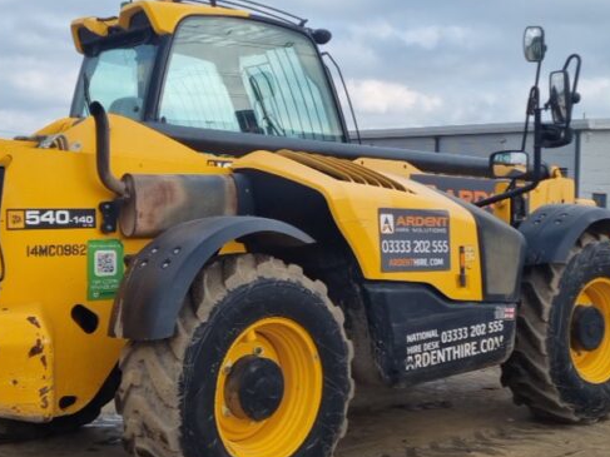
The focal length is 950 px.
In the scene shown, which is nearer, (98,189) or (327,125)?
(98,189)

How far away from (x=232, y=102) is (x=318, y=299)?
4.24 feet

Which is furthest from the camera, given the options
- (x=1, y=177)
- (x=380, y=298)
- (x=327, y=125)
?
(x=327, y=125)

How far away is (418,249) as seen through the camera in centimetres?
457

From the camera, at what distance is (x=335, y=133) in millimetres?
5336

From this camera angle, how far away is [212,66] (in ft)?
15.6

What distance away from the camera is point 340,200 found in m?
4.22

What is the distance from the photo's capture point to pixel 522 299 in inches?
214

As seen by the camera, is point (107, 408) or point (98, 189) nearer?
point (98, 189)

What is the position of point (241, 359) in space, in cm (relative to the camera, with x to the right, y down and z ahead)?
(-26, 53, 386)

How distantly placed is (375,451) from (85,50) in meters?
2.66

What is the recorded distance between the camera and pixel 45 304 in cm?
383

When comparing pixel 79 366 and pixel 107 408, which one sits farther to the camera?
pixel 107 408

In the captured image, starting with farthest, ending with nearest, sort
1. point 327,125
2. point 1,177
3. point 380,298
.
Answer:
1. point 327,125
2. point 380,298
3. point 1,177

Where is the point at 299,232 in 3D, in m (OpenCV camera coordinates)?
(-0.02, 0.02, 4.05)

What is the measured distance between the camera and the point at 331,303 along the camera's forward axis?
4118 mm

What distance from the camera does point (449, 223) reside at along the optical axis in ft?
15.7

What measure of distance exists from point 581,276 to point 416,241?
1.48m

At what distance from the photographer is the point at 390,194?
14.8 feet

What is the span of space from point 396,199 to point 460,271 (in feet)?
1.89

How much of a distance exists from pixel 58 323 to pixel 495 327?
7.54 ft

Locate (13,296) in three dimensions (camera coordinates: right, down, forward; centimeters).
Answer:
(-116, 27, 372)

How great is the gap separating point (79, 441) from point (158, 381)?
5.87ft
